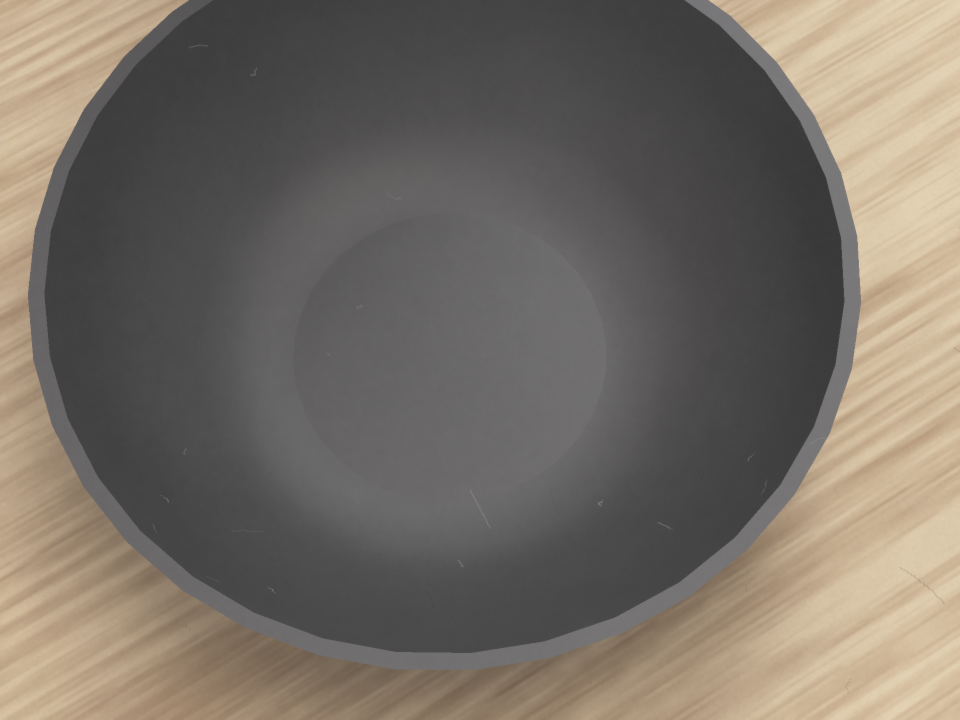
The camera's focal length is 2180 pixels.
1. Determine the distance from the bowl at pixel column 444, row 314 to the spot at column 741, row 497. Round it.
about 8 cm
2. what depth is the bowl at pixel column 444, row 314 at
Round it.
about 44 cm
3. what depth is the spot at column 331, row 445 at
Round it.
about 43 cm
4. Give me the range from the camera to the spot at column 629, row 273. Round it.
about 44 cm
